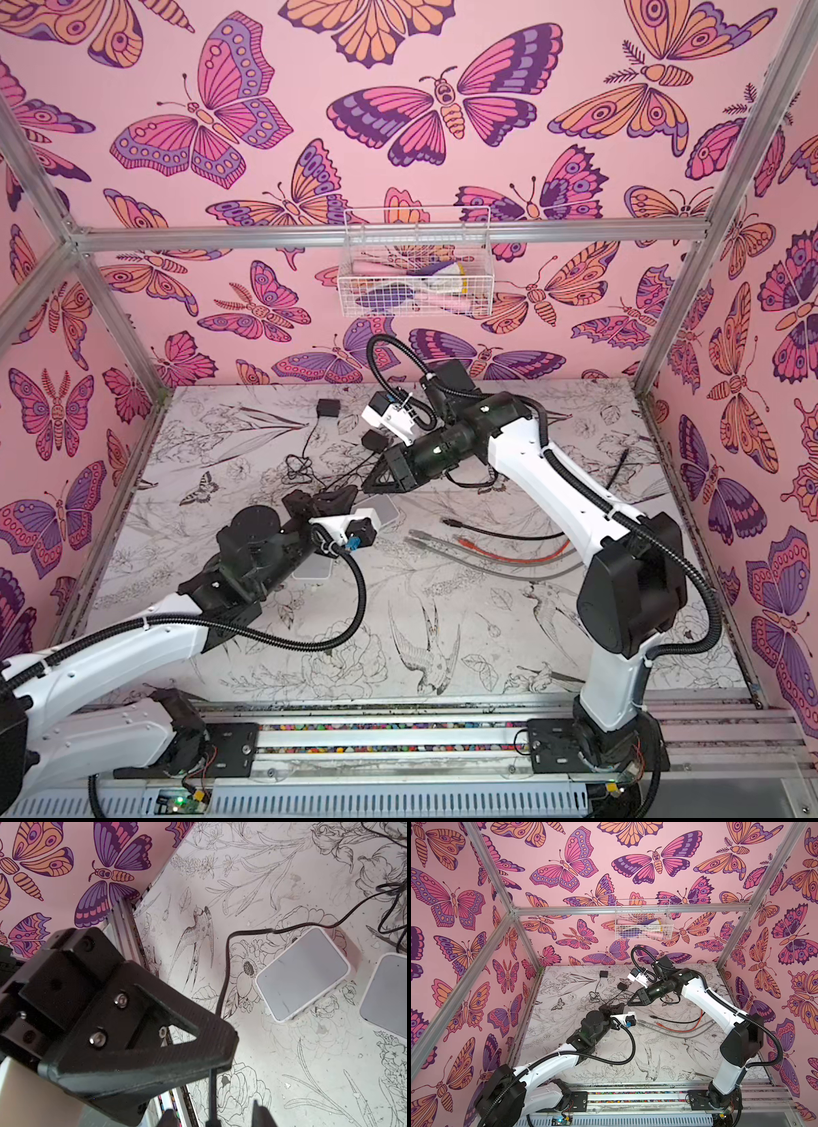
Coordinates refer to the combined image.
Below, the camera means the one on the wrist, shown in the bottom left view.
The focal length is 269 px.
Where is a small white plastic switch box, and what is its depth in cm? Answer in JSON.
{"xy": [302, 974], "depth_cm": 31.6}
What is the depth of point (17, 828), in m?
0.508
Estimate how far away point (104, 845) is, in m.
0.586
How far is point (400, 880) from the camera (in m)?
0.286
